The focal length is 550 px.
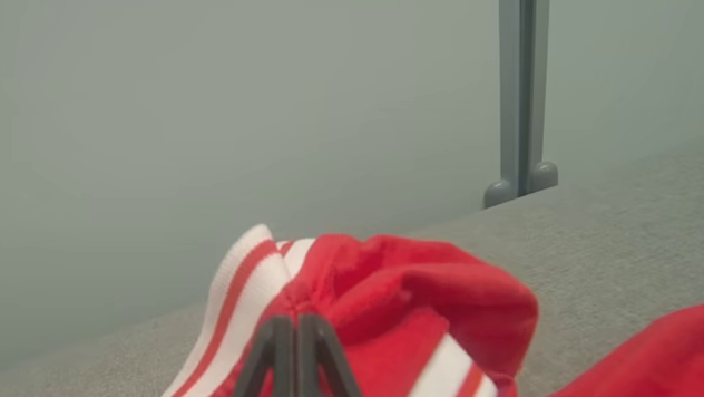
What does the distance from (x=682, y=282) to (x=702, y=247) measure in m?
0.04

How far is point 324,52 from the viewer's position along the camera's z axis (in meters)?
0.62

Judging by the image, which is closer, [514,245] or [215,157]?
[514,245]

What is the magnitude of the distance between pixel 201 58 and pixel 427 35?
0.25m

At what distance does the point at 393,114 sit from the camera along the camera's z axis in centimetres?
67.3

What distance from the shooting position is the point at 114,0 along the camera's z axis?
0.53 m

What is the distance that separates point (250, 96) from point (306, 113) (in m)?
0.07

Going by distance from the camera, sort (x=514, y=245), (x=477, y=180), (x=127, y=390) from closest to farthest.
1. (x=127, y=390)
2. (x=514, y=245)
3. (x=477, y=180)

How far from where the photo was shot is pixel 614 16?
0.74 metres

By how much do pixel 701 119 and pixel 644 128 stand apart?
105mm

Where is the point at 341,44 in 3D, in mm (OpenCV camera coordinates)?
(-13, -163, 623)

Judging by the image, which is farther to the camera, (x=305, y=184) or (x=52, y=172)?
(x=305, y=184)

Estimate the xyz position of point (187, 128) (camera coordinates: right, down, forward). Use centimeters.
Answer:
(-17.4, -7.4, 58.9)

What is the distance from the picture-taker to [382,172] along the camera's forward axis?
69.4 cm

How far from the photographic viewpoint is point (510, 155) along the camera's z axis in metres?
0.76

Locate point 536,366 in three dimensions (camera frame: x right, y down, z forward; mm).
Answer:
(82, 75, 243)

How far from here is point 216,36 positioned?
1.877 feet

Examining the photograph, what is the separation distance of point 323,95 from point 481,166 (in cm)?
24.0

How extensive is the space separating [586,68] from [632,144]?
15.2 cm

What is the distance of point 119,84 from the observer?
0.55 m

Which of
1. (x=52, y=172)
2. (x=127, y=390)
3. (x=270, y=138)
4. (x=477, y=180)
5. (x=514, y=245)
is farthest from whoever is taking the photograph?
(x=477, y=180)

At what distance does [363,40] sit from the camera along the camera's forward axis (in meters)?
0.63

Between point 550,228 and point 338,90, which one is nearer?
point 550,228
